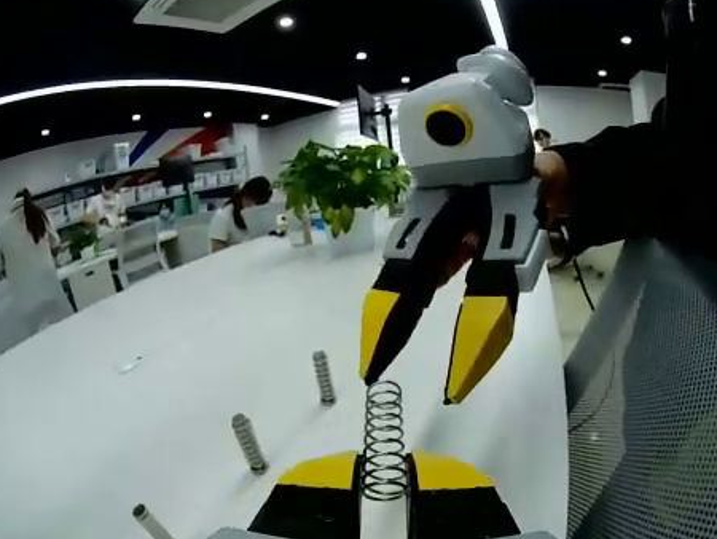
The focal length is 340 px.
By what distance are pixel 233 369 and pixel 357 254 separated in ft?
1.94

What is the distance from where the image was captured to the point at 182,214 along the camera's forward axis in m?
3.92

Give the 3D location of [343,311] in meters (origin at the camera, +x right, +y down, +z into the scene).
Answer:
(-0.026, 0.070, 0.558)

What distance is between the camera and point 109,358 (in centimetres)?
47.0

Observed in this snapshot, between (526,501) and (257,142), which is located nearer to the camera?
(526,501)

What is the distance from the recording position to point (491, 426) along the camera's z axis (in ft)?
0.84

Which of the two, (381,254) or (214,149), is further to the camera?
(214,149)

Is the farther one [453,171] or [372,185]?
[372,185]

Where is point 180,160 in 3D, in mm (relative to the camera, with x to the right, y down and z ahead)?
(-2285, -1421, 3742)

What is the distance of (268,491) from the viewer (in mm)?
215

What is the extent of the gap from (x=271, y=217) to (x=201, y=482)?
1.54 m

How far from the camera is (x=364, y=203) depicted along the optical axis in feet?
3.05

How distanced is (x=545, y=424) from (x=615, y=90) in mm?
6076

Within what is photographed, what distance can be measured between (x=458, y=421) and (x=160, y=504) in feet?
0.91

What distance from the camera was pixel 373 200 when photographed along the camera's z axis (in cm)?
93.9

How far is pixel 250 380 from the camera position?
0.38 m

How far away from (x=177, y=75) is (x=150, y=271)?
2618mm

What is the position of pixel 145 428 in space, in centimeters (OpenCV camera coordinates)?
(-24.4, 16.9, 29.3)

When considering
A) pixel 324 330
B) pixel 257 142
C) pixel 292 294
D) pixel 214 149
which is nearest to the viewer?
pixel 324 330

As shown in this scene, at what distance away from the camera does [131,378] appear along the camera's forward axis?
0.40 m

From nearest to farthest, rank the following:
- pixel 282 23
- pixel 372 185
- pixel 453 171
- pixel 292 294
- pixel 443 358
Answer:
pixel 453 171 < pixel 443 358 < pixel 292 294 < pixel 372 185 < pixel 282 23

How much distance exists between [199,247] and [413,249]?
250.7cm

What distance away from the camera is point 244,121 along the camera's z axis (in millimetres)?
6512
